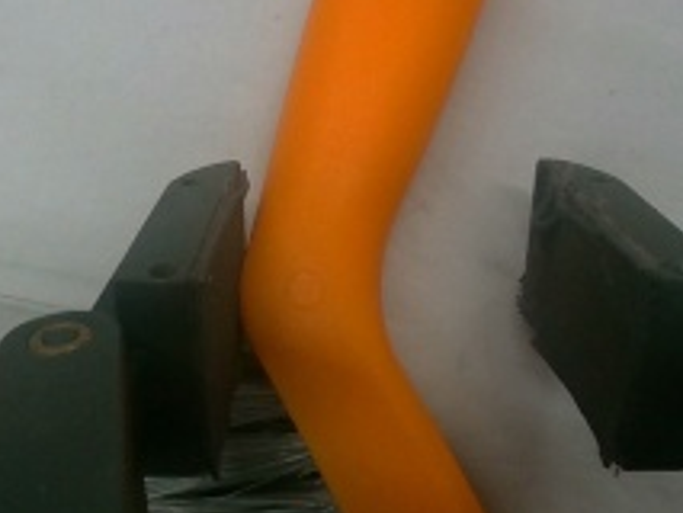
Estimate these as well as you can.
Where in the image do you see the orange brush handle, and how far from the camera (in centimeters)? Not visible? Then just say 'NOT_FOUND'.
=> (367, 210), 10.0 cm
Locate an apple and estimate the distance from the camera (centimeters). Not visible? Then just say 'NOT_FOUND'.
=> NOT_FOUND
